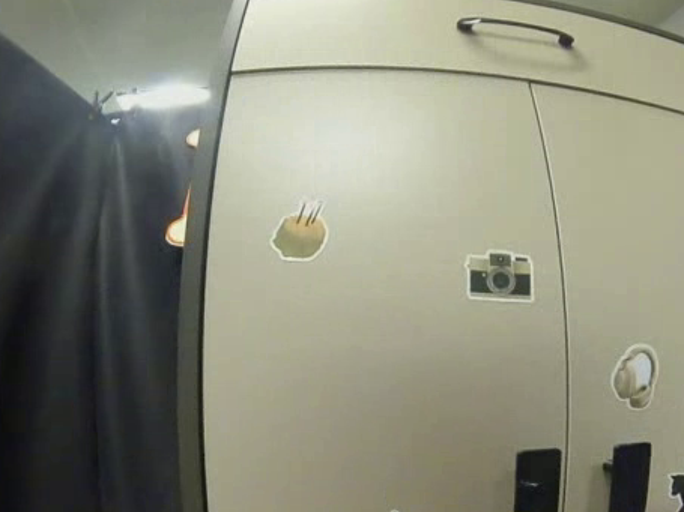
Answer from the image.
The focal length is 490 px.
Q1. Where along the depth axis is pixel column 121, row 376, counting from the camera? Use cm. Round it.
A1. roughly 79 cm

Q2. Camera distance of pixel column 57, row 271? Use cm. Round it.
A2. roughly 75 cm

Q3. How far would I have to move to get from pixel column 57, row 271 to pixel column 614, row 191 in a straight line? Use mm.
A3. roughly 831 mm

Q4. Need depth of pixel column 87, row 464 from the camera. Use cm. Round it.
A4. roughly 69 cm

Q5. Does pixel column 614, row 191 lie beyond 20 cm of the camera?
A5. yes

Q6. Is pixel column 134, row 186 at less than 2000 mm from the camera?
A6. yes

